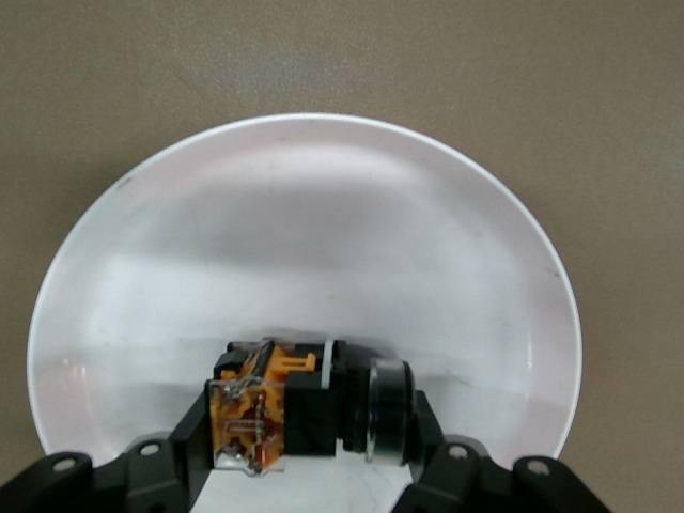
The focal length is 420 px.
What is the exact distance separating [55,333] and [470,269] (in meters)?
0.142

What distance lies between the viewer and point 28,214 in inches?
5.51

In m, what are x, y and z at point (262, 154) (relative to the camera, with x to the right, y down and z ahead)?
(-0.026, -0.033, 0.132)

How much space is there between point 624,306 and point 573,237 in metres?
0.038

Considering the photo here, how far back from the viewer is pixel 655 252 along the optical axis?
15.9 cm

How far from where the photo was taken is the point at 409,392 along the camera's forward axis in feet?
0.440

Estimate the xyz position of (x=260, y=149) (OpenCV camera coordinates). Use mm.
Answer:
(-26, -34, 129)

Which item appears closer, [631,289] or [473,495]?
[473,495]

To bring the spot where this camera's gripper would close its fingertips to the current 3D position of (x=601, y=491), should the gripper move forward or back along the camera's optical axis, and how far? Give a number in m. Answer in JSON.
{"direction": "forward", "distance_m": 0.021}

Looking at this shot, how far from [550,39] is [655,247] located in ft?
0.291

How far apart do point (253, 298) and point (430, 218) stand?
69mm

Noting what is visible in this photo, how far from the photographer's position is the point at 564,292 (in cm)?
13.8

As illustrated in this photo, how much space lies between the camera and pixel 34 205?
139 mm

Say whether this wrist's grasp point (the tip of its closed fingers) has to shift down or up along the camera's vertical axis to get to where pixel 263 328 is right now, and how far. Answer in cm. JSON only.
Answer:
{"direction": "up", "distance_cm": 3.4}

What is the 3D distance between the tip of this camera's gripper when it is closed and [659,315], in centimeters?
14.3

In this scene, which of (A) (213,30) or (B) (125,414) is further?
(B) (125,414)

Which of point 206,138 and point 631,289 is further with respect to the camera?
point 631,289

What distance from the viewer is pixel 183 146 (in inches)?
4.61

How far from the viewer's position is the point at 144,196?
0.418 feet

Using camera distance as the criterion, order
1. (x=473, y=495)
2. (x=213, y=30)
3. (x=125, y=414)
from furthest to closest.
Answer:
(x=125, y=414)
(x=213, y=30)
(x=473, y=495)

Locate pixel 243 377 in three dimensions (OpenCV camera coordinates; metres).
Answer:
(-0.033, 0.038, 0.132)

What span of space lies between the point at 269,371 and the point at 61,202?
9.1 centimetres

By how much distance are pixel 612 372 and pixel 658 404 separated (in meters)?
0.029

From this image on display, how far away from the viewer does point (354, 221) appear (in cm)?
14.4

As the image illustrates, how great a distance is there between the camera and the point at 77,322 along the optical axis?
0.452ft

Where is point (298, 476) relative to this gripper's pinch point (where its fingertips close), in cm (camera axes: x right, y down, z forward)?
(-0.8, 3.0, 0.6)

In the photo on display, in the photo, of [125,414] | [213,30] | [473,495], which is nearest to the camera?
[473,495]
